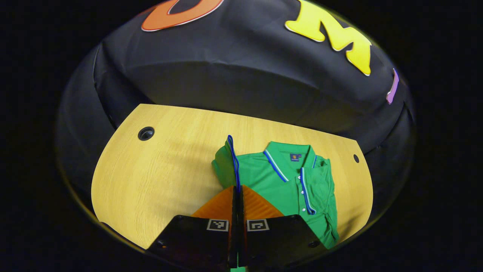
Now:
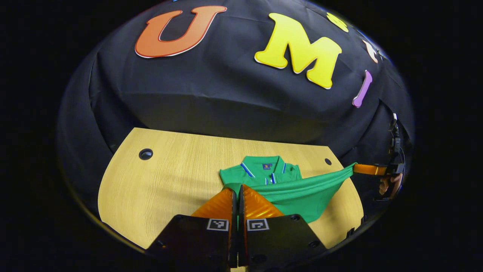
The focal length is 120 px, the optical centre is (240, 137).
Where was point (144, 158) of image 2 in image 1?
[144, 138]
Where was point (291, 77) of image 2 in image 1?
[330, 53]
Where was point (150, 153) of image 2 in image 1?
[151, 132]
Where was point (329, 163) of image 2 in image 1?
[357, 160]
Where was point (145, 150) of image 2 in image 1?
[147, 129]
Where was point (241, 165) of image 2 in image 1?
[264, 153]
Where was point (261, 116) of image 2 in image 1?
[294, 93]
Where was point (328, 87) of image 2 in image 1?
[367, 73]
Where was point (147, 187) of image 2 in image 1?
[142, 174]
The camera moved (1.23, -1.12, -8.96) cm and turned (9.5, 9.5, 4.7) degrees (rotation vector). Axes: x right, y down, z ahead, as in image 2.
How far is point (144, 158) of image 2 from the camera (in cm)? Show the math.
Match in image 1: (144, 138)
Lens distortion: too large to triangulate
Estimated depth ≈ 29.3 cm
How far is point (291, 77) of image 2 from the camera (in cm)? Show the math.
Match in image 1: (330, 53)
Lens distortion: too large to triangulate
Estimated depth ≈ 33.5 cm
